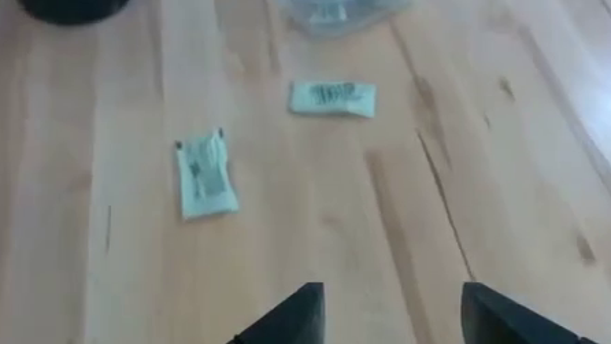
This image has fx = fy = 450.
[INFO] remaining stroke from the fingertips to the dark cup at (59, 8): 270 mm
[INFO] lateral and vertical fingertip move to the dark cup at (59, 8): left 236 mm / up 95 mm
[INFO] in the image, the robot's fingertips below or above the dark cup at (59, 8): below
